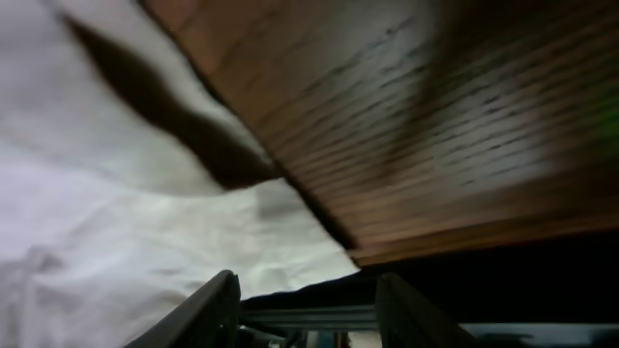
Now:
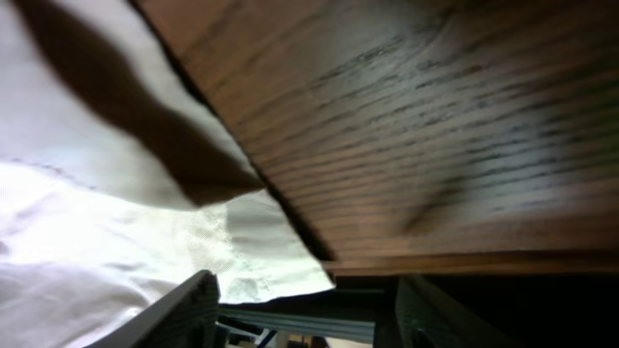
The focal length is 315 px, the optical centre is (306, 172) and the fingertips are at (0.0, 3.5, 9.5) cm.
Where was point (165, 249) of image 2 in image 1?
[202, 249]
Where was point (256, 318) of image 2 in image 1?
[281, 318]
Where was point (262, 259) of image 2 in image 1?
[288, 248]
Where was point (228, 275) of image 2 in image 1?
[259, 267]
